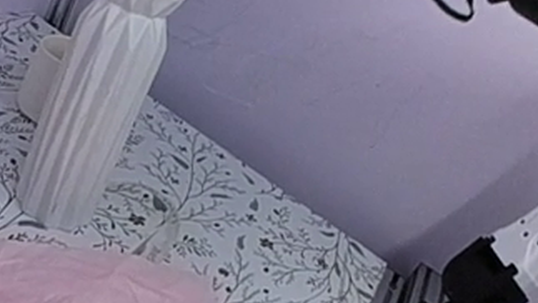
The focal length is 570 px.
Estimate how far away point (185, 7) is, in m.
0.864
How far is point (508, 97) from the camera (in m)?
0.706
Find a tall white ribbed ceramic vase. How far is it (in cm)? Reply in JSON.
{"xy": [112, 60], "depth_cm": 43.2}
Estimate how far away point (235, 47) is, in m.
0.843
